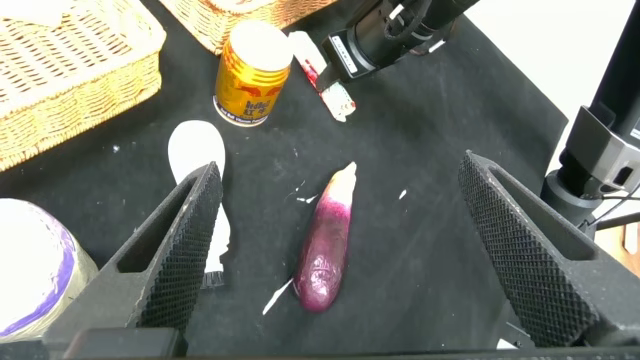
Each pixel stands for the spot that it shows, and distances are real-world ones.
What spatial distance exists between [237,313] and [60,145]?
206 millimetres

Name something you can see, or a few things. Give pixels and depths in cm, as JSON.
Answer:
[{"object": "eggplant", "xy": [328, 245], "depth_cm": 28.8}]

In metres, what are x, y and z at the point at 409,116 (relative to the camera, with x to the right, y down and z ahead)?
(0.138, -0.090, 0.467)

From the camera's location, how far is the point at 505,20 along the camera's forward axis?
0.663 metres

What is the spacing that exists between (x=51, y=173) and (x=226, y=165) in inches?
5.53

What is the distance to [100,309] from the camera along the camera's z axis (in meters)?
0.065

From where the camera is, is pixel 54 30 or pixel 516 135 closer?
pixel 54 30

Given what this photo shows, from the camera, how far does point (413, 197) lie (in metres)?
0.404

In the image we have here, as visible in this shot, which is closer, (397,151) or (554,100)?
(397,151)

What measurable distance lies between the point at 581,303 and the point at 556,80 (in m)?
0.807

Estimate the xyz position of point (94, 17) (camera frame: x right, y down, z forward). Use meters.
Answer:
(-0.221, -0.163, 0.323)

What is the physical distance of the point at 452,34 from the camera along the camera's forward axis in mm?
617

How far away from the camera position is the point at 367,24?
1.027ft

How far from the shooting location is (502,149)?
1.744ft

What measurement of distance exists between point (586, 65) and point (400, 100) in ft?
1.561

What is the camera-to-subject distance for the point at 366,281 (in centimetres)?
32.9

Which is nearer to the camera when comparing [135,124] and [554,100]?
[135,124]

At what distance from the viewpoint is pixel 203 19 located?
13.75 inches
